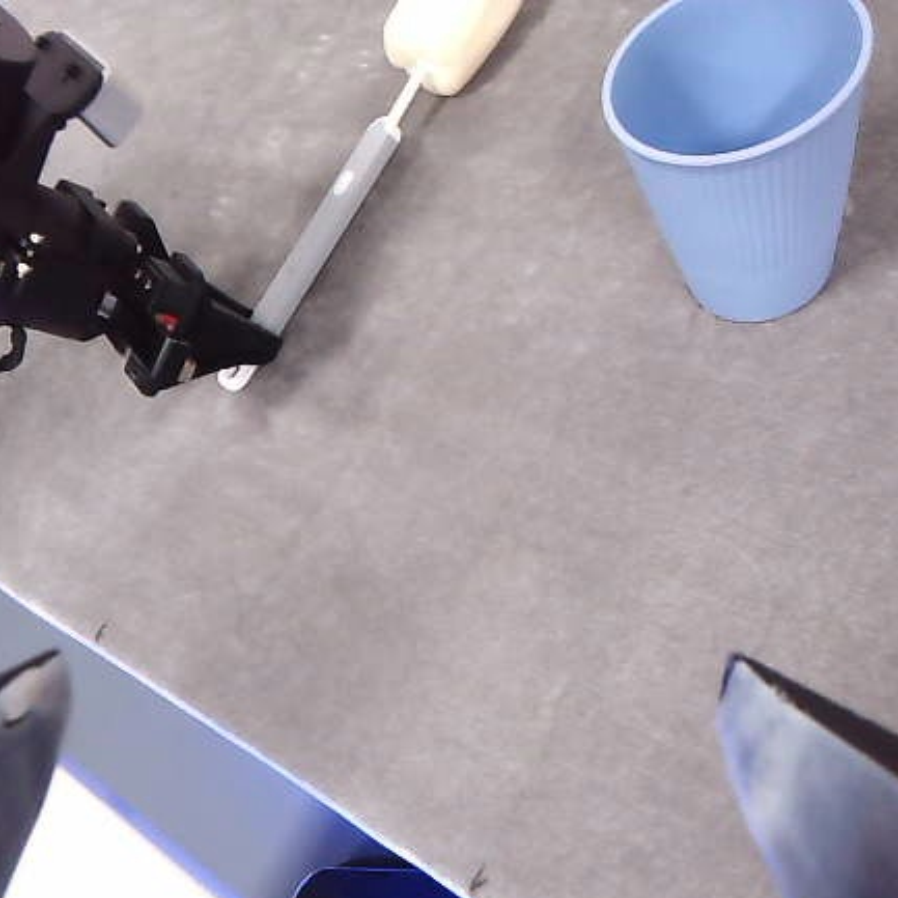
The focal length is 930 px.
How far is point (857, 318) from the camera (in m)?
0.36
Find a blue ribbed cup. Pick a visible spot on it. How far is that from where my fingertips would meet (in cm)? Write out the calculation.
Where the fingertips would meet: pixel (399, 675), depth ≈ 13.4 cm
Blue ribbed cup: pixel (731, 94), depth ≈ 34.9 cm
Ahead = object depth - fingertip depth = 34.9 - 13.4 = 21.5 cm
Right of the fingertips ≈ 12.3 cm
Down from the fingertips ≈ -17.5 cm
Straight-line distance = √(ahead² + right² + down²) = √(21.5² + 12.3² + (-17.5)²) = 30.3 cm
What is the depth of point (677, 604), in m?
0.35
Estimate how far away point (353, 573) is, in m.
0.41
